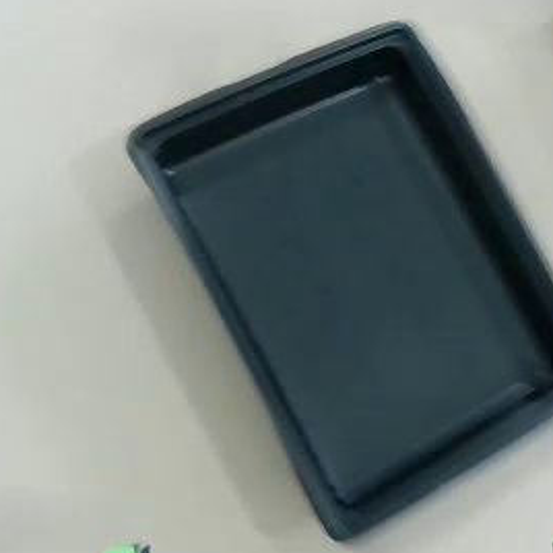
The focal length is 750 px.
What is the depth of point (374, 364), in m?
0.326
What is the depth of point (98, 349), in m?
0.303
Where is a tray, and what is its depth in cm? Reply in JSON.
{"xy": [333, 197], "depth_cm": 33.1}
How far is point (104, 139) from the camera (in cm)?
31.4
